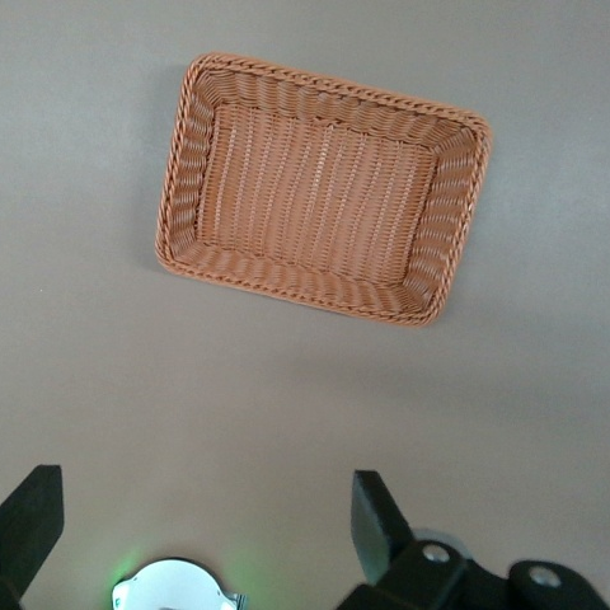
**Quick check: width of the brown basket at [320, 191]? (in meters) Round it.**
0.34 meters

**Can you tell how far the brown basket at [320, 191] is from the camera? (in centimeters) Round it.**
61 centimeters

